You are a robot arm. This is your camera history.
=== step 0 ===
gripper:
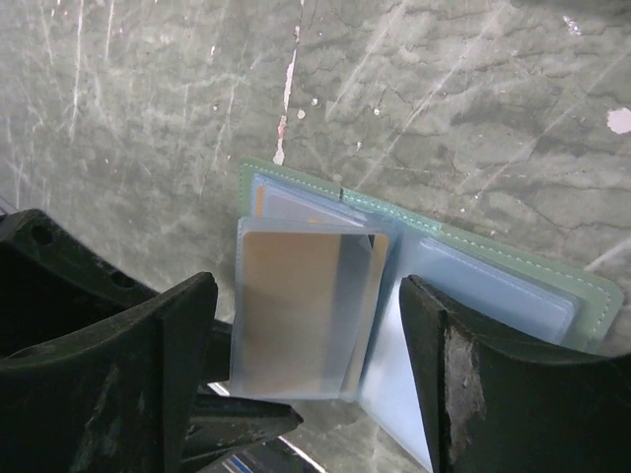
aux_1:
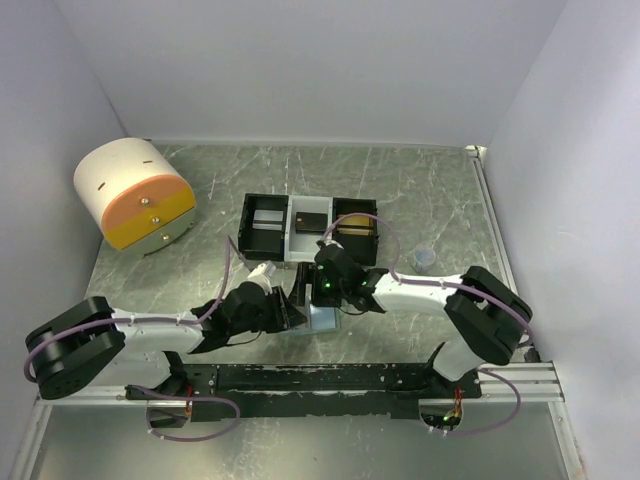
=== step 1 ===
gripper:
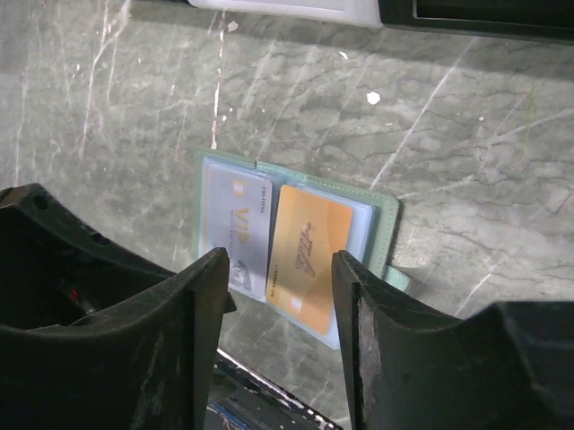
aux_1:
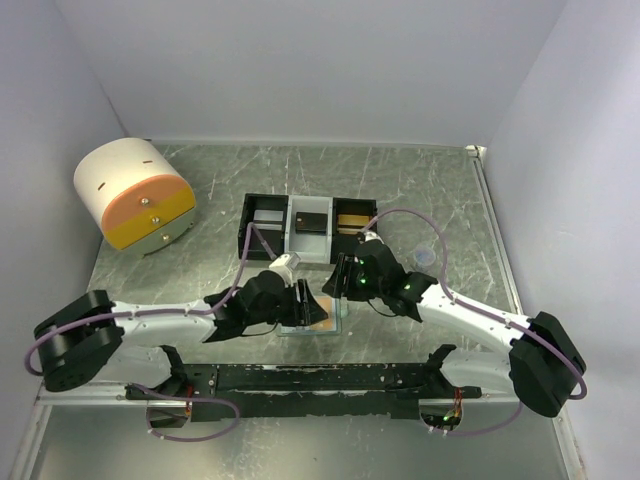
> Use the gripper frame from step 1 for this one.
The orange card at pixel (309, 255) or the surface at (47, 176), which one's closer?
the orange card at pixel (309, 255)
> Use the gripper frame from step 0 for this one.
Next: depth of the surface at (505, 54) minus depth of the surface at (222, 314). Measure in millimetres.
-127 mm
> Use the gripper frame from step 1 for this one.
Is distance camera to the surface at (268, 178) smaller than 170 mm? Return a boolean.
false
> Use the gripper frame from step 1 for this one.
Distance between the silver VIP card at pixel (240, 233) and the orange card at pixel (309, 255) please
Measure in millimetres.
57 mm
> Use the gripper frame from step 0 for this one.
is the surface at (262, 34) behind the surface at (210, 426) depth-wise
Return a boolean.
true
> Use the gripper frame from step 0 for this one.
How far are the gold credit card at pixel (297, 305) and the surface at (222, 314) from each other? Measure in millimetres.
105 mm
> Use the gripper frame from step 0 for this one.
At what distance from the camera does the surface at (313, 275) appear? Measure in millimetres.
152 mm
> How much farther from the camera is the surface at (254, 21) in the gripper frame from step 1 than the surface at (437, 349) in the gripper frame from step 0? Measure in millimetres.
126 mm
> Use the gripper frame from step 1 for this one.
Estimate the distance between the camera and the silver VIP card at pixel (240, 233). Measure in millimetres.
251 mm
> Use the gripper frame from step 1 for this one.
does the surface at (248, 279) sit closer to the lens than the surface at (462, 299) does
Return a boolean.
false
